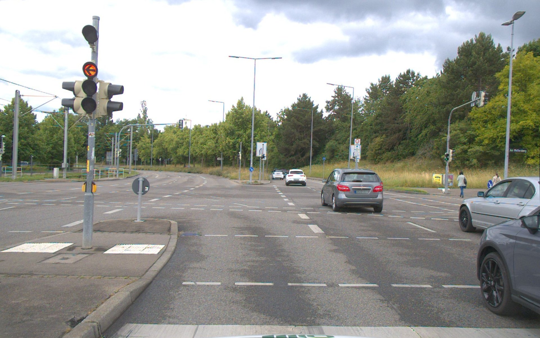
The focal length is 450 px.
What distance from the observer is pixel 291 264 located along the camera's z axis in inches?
286

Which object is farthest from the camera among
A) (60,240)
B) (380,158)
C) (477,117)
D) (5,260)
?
(380,158)

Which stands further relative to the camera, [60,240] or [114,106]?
[60,240]

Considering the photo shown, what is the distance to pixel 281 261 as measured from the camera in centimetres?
738

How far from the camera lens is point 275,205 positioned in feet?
61.9

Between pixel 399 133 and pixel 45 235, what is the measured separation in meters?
65.4

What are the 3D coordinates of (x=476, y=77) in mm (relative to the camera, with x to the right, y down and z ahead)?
(25400, -10659, 57185)

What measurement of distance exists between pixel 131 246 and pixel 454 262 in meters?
5.66

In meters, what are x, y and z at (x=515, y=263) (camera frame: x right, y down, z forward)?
(2.46, 0.95, 4.64)

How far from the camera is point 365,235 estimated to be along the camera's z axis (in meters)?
10.5

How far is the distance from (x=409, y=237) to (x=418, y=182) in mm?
30534

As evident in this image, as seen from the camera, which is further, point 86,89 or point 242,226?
point 242,226

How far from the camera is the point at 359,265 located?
286 inches

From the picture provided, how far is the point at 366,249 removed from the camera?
28.2ft

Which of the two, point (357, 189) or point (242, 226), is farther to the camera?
point (357, 189)

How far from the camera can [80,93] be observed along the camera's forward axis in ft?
25.8

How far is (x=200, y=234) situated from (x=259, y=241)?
1.66m

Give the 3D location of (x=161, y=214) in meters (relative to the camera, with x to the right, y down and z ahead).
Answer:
(-3.52, 1.42, 14.15)

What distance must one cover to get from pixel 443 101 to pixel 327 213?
44.2 m

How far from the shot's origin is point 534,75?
47497 millimetres

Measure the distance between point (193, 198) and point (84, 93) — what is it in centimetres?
1420

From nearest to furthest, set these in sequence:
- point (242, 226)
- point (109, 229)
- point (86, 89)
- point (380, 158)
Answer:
1. point (86, 89)
2. point (109, 229)
3. point (242, 226)
4. point (380, 158)

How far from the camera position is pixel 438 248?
354 inches
